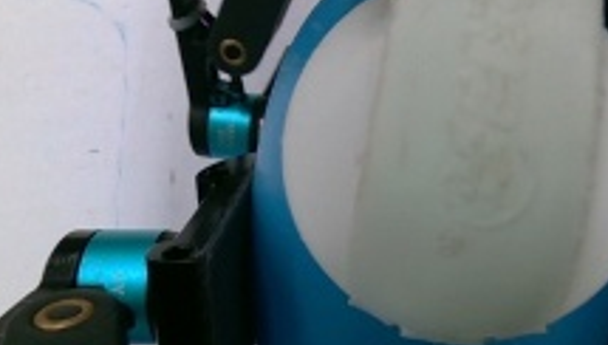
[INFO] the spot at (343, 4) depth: 8.8 cm
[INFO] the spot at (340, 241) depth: 7.3 cm
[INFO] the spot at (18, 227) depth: 30.2 cm
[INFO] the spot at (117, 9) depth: 30.9 cm
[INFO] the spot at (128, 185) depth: 29.7 cm
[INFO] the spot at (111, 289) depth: 8.6 cm
